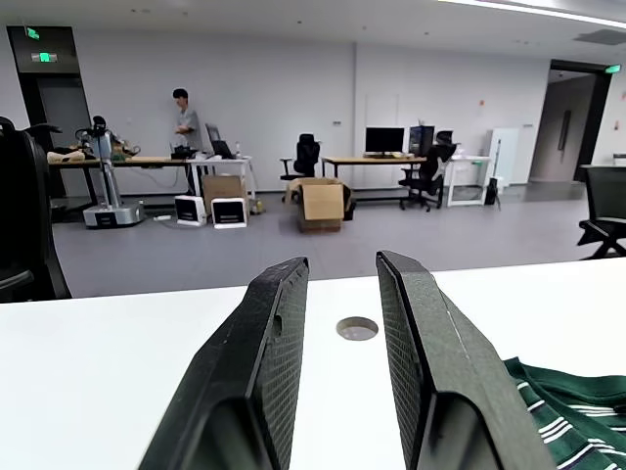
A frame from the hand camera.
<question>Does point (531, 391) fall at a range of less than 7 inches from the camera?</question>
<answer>nope</answer>
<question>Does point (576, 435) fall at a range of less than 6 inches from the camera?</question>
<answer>nope</answer>
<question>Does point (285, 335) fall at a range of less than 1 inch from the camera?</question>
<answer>nope</answer>
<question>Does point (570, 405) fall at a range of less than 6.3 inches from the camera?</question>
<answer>nope</answer>
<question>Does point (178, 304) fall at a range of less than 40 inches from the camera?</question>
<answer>yep</answer>
